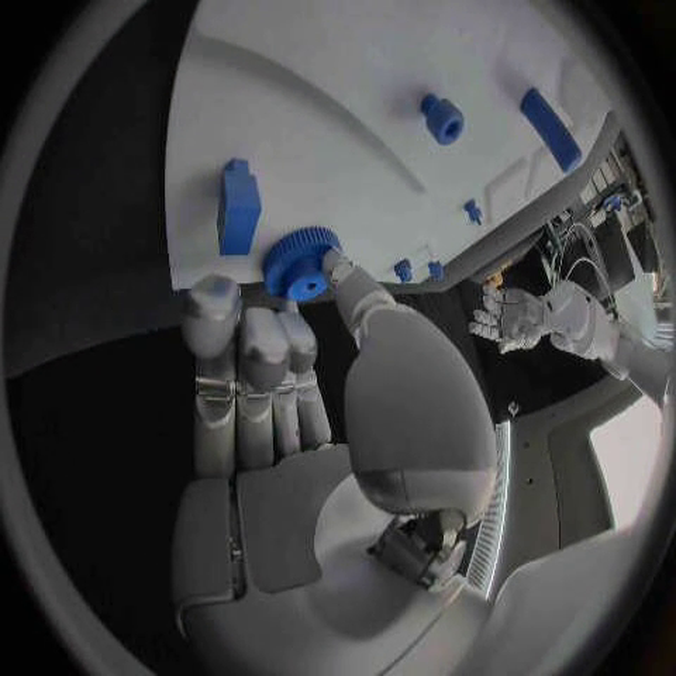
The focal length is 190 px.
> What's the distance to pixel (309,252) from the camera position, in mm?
About 118 mm.
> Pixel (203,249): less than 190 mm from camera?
Yep.
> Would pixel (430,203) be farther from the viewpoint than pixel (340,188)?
Yep.
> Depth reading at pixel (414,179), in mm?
About 99 mm.
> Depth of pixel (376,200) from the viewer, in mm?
About 108 mm.
